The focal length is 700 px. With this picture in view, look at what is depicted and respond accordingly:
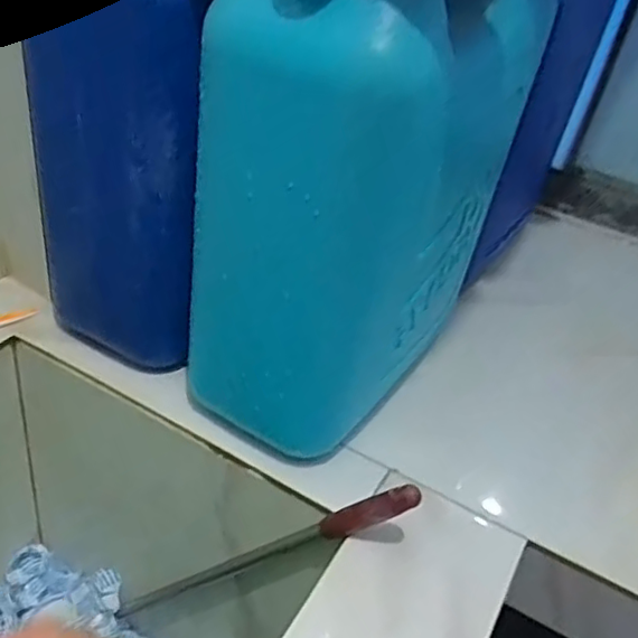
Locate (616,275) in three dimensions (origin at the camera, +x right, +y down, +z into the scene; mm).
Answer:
(419, -59, 1050)

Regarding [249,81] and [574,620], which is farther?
[574,620]

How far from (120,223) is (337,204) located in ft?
0.703

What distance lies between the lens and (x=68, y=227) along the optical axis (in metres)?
0.623

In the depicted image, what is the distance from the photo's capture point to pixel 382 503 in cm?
54.3

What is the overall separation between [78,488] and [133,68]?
56.2cm

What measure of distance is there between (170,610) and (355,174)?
64.5cm

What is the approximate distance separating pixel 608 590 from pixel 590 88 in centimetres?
62.1

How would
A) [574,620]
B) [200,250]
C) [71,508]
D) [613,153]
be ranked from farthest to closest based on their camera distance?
1. [613,153]
2. [71,508]
3. [574,620]
4. [200,250]

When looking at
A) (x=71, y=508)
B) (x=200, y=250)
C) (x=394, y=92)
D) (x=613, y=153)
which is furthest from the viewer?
(x=613, y=153)

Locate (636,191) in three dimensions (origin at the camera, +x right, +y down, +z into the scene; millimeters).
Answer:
(427, -170, 1011)

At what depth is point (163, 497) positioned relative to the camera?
86.7 cm

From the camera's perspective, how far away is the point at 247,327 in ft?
1.802

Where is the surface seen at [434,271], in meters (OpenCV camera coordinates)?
(0.095, -0.039, 0.597)

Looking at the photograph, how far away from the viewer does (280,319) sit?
52.8cm

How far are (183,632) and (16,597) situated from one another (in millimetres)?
211

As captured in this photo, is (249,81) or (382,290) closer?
(249,81)

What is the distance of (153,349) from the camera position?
0.654 metres

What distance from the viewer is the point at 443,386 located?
1176 mm

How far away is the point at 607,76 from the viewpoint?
3.094ft

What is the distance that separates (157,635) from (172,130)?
2.082ft

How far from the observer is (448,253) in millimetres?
606

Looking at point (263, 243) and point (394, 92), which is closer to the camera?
point (394, 92)
